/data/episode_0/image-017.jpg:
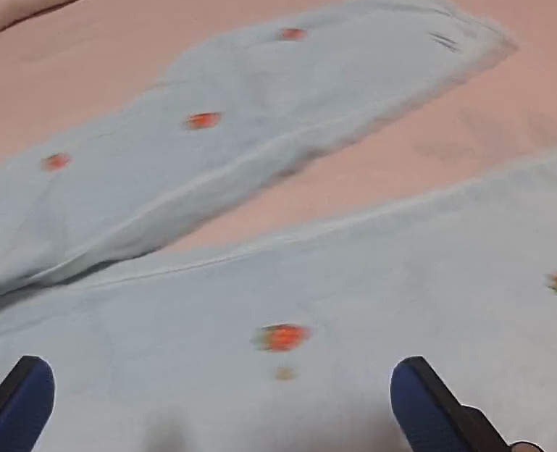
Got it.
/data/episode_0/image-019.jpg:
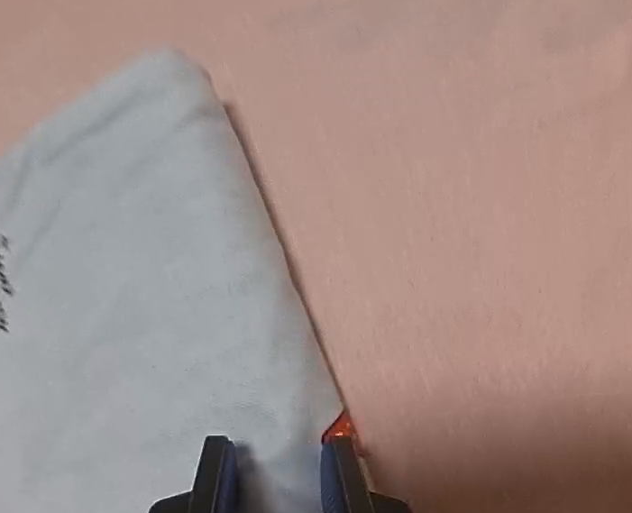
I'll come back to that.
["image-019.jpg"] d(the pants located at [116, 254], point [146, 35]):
15.5cm
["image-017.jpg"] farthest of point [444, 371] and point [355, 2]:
point [355, 2]
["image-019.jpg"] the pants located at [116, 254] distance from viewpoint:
15.4cm
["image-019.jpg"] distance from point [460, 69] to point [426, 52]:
1.6cm
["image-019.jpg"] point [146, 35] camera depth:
25.7cm
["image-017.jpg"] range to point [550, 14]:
36.5cm
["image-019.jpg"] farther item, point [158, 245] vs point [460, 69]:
point [460, 69]
